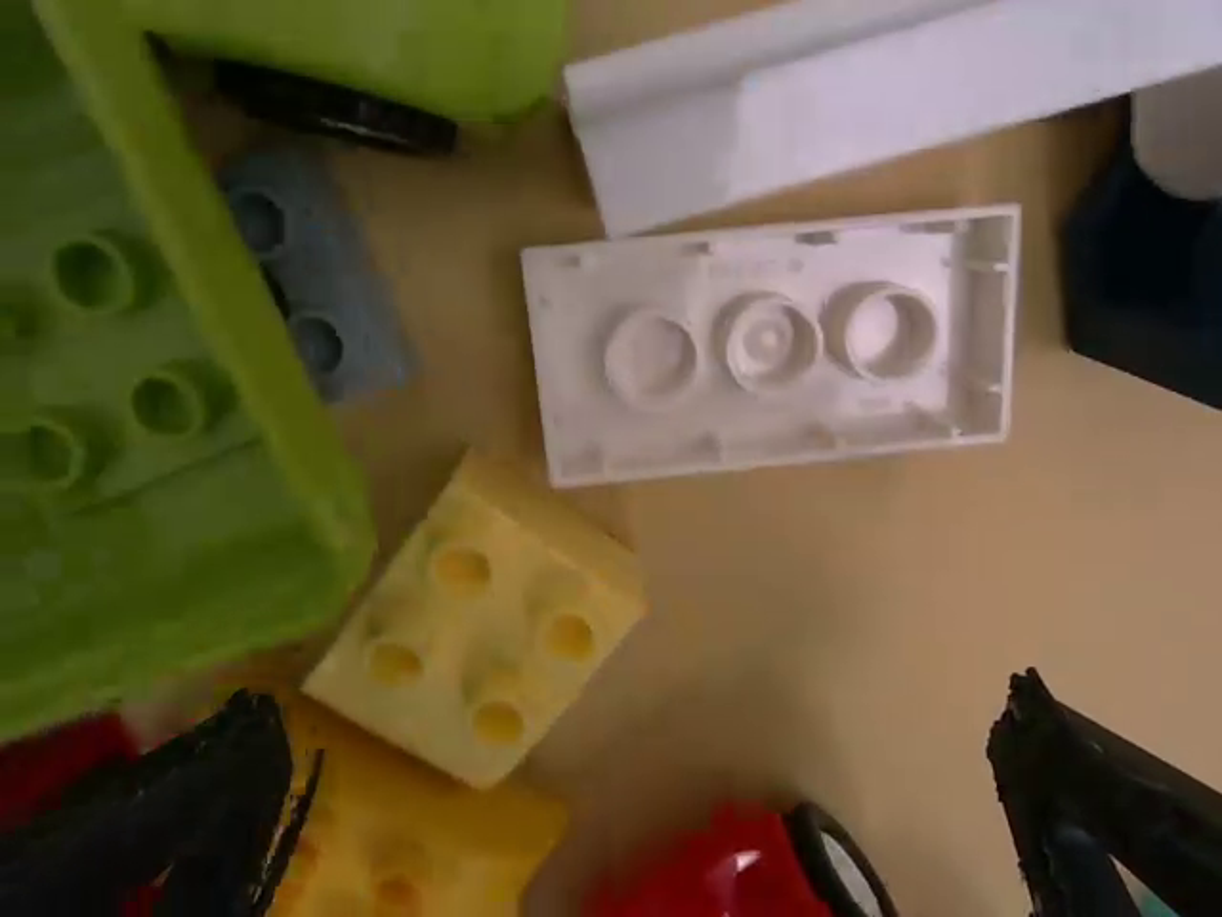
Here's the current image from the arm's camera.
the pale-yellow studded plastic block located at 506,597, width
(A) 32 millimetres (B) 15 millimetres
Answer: A
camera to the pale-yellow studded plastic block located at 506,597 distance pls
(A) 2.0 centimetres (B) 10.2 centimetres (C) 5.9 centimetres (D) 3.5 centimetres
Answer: B
